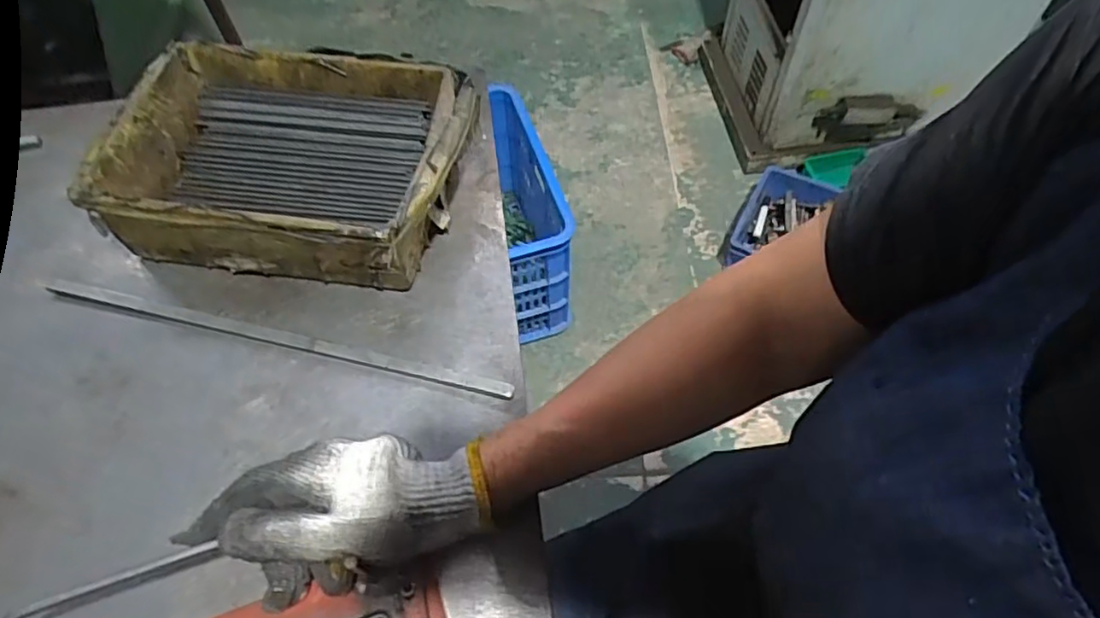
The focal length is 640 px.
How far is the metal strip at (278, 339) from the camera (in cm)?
45.8
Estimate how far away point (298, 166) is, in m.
0.460
